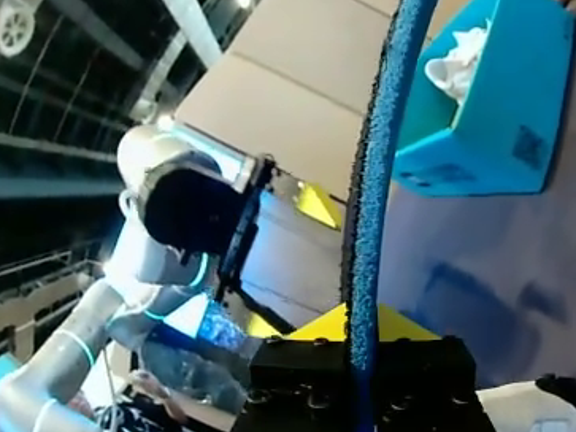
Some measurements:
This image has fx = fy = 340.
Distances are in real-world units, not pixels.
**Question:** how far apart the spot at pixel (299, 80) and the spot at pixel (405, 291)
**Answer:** approx. 1.88 m

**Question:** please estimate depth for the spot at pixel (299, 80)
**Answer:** approx. 2.12 m

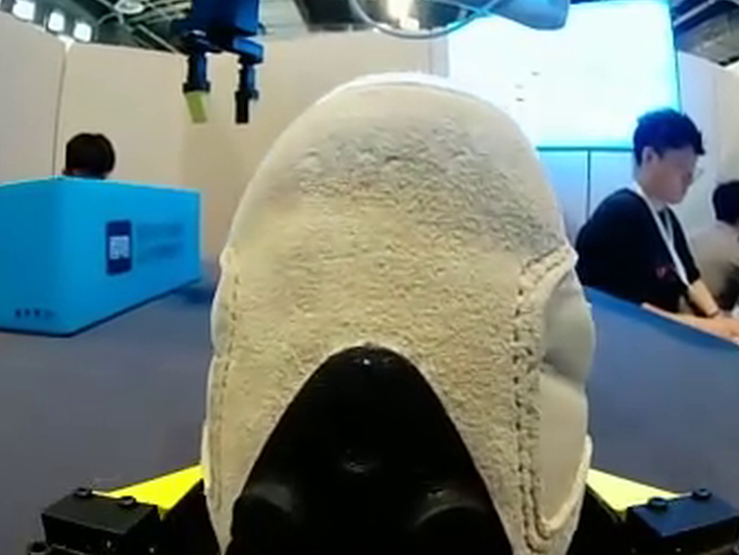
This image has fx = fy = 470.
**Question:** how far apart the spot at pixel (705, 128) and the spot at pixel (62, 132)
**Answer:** approx. 3.49 m

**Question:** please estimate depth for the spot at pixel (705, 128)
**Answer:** approx. 1.90 m

